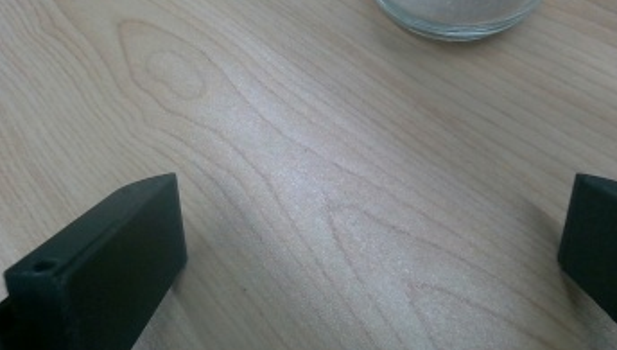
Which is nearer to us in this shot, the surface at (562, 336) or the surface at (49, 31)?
The surface at (562, 336).
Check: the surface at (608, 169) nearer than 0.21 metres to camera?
Yes.
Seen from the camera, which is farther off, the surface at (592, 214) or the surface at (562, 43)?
The surface at (562, 43).
